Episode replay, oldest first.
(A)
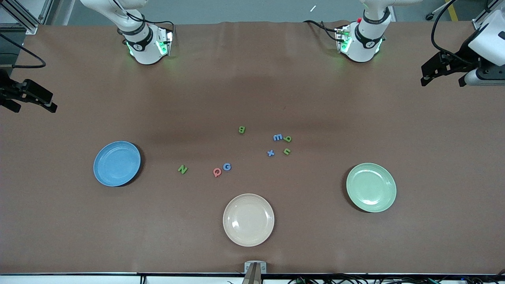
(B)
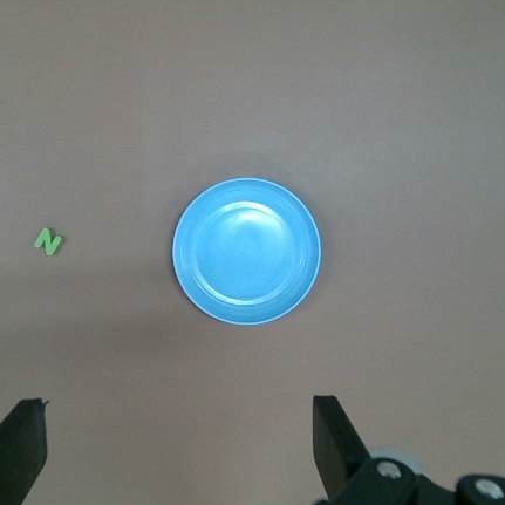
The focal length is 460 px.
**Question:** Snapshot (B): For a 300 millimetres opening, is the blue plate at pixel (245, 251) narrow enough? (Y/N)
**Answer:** Y.

